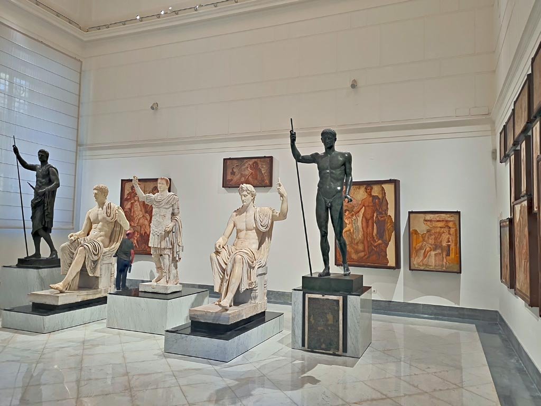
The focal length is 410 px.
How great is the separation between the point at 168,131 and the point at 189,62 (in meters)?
2.02

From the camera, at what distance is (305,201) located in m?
9.82

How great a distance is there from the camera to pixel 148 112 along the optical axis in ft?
38.6

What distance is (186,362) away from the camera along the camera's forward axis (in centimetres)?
530

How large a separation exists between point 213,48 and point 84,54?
456 centimetres

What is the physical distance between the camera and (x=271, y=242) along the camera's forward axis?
402 inches

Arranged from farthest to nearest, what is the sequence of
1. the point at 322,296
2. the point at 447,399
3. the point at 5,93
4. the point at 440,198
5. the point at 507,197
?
the point at 5,93, the point at 440,198, the point at 507,197, the point at 322,296, the point at 447,399

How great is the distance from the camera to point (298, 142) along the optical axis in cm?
995

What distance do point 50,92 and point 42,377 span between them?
30.5ft

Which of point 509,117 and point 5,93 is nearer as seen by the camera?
point 509,117

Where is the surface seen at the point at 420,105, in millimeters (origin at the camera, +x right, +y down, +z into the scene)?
(3271, -2129, 8922)

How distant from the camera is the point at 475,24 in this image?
8547 mm

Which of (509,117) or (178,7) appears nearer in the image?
(509,117)

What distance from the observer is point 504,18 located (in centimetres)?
691

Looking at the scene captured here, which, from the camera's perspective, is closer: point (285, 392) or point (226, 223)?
point (285, 392)

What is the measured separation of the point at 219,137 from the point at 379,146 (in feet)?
13.6

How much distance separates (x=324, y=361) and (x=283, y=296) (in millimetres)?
4322

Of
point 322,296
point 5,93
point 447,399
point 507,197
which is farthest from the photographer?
point 5,93

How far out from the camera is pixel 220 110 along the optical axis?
10883 millimetres

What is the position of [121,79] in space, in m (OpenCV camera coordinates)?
(-4.46, -3.71, 12.22)

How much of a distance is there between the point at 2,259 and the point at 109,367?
275 inches

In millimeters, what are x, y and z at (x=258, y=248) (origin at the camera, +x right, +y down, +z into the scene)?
(-199, 764, 6832)

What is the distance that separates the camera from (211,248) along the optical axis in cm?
1059
